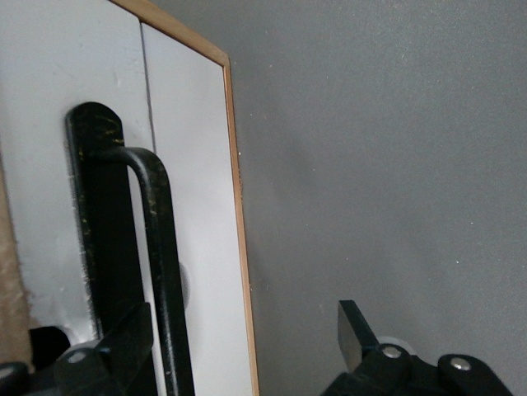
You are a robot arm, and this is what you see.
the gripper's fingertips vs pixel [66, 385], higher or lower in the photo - higher
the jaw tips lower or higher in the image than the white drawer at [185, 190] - lower
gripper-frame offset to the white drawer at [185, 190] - 4.3 cm left, then 6.5 cm up, then 5.4 cm forward
